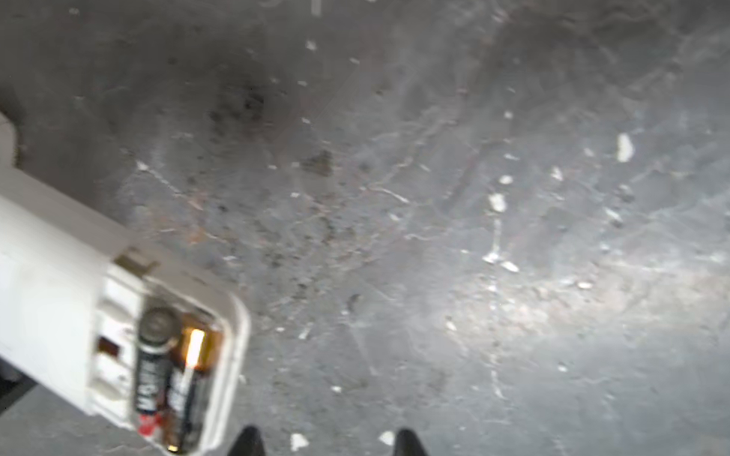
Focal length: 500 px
- Based on this photo, what's the distance between the surface at (244, 209) and the surface at (218, 73)?
- 5.3 centimeters.
- How far into the scene is the surface at (363, 384), counting from the camera?
- 21.6 centimeters.
- Hey, which is nearer the camera, the surface at (264, 367) or the surface at (218, 61)?
- The surface at (218, 61).
- What's the camera depth reading for the surface at (201, 82)?
- 18.7 centimeters.
- Is the surface at (244, 209) nearer than 10 centimeters to the camera or not?
- Nope.
